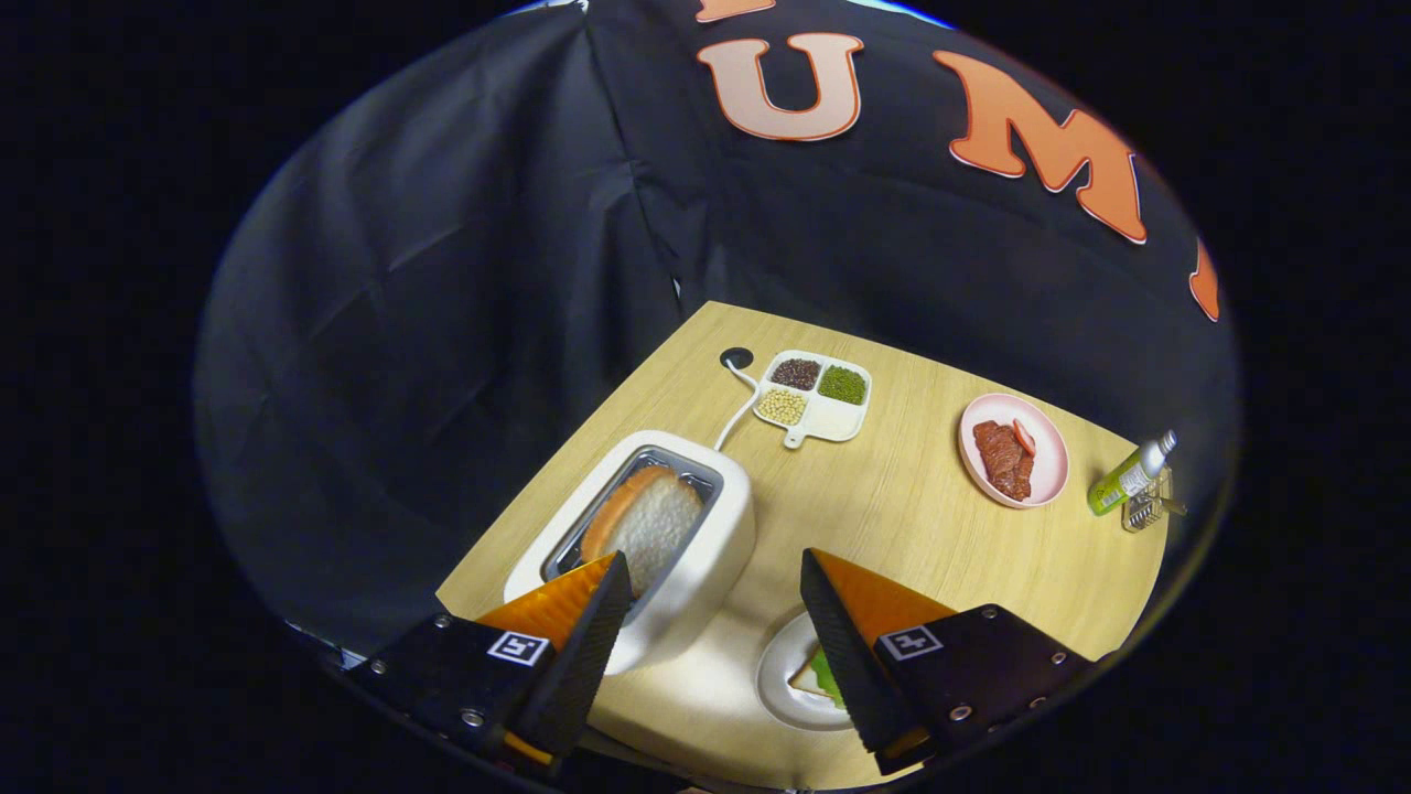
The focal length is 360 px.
The estimated width of the white divided tray near (855, 425) is 16 centimeters.
Going straight from the white divided tray near (855, 425) to the wooden table near (904, 519) covers 16 centimeters.
Looking at the wooden table near (904, 519) and the white toaster near (689, 562), the camera sits closer to the white toaster.
The estimated depth of the white divided tray near (855, 425) from the camera is 45 centimeters.
